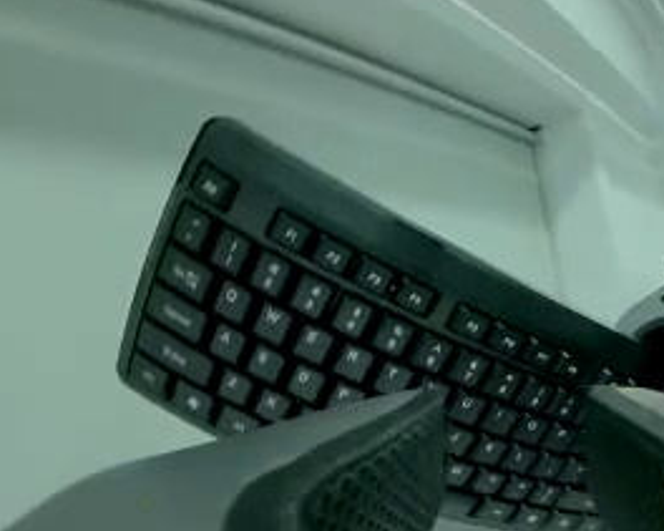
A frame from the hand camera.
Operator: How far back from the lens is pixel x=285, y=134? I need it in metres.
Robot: 0.740 metres
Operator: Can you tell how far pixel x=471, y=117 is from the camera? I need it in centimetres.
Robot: 101.0 centimetres
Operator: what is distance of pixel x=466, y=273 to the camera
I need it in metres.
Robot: 0.153 metres
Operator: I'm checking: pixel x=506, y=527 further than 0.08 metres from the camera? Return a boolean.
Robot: true
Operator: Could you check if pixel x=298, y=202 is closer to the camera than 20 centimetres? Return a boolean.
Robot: true
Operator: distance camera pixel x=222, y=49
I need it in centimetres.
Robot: 70.6 centimetres
